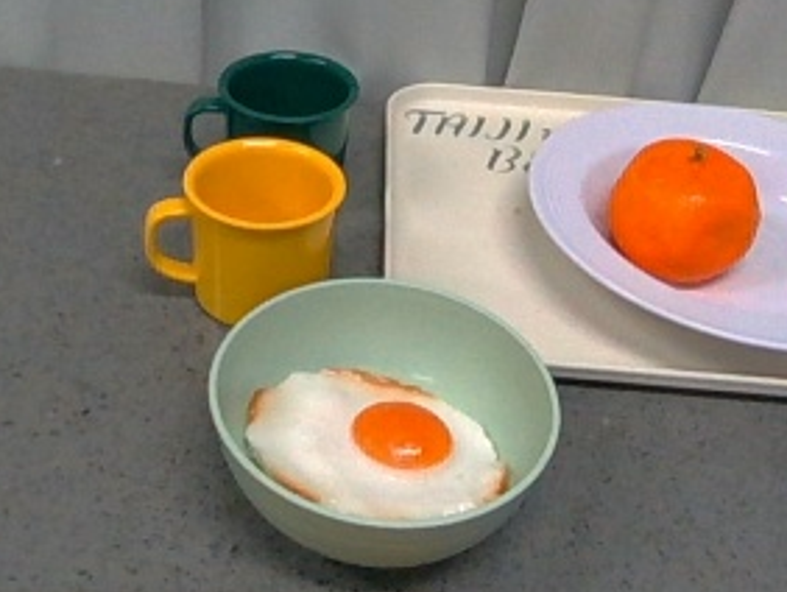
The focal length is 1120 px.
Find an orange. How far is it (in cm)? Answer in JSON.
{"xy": [685, 213], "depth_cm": 55.2}
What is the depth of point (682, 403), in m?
0.519
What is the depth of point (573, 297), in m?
0.577
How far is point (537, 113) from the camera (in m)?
0.732
